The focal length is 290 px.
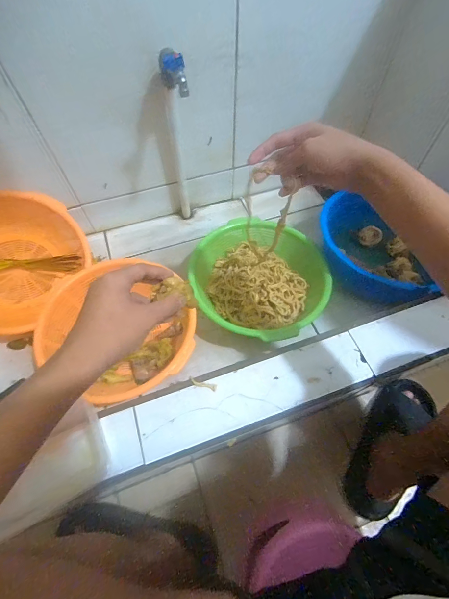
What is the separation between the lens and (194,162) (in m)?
0.71

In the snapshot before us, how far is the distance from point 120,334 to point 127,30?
1.781 feet

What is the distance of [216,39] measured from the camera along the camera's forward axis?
21.04 inches

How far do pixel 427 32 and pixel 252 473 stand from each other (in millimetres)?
985

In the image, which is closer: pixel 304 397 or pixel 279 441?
pixel 304 397

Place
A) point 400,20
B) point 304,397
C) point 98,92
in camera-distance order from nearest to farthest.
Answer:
point 304,397
point 98,92
point 400,20

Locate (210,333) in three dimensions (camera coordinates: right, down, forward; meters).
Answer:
(-0.031, 0.075, 0.640)

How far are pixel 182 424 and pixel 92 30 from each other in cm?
65.7

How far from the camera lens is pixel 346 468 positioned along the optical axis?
62.8 cm

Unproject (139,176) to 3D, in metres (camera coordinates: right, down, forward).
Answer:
(-0.204, -0.296, 0.706)

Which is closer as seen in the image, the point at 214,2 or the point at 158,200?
the point at 214,2

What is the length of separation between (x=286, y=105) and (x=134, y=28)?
0.37 m

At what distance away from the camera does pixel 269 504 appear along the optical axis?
59.2 centimetres

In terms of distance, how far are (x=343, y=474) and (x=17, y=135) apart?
0.94 meters

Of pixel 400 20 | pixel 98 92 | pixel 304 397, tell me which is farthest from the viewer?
pixel 400 20

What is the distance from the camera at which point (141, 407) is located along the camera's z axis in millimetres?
478

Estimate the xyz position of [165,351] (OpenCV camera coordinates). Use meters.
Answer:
(-0.118, 0.104, 0.590)

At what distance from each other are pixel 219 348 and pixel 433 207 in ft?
1.48

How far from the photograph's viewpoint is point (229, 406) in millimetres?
483

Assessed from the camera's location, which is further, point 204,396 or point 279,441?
point 279,441

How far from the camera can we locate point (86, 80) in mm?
526

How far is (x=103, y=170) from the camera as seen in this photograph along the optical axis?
2.185 feet

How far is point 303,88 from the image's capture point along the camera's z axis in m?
0.70
